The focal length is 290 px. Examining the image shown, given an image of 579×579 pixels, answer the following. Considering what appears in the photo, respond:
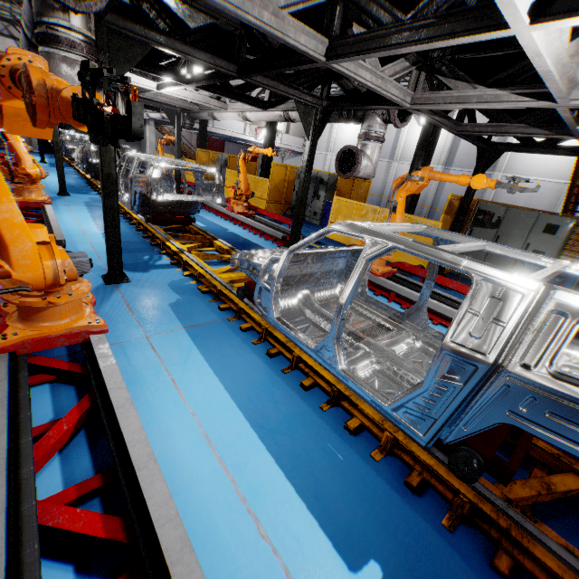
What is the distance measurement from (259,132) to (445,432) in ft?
104

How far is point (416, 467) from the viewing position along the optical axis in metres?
2.46

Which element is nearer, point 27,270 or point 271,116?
point 27,270

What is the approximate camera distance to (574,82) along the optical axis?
3172 mm

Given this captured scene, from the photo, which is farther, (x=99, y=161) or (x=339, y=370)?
(x=99, y=161)

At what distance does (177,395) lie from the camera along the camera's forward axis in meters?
2.84

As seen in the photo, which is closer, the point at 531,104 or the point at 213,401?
the point at 213,401

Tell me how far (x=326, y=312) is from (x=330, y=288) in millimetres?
763

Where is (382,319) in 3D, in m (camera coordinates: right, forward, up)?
(1.35, 4.23, -0.44)

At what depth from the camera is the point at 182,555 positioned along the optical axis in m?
1.44

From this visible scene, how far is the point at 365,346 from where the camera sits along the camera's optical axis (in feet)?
11.2

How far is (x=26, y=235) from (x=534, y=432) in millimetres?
3619

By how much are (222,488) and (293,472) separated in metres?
0.56

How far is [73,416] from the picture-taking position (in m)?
2.27

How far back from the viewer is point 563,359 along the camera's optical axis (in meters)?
2.60

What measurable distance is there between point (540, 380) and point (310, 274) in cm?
289

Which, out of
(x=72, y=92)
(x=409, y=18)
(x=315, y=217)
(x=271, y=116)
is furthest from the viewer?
(x=315, y=217)

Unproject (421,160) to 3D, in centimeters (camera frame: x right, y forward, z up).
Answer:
(406, 892, 397)

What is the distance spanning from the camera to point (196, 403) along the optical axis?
9.15 ft

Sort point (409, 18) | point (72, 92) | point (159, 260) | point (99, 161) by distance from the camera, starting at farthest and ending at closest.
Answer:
1. point (159, 260)
2. point (99, 161)
3. point (409, 18)
4. point (72, 92)

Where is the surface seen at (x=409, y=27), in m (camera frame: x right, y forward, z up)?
(1.10, 2.65, 2.40)

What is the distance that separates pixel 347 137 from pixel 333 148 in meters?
1.95

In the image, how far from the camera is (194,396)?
9.40 feet
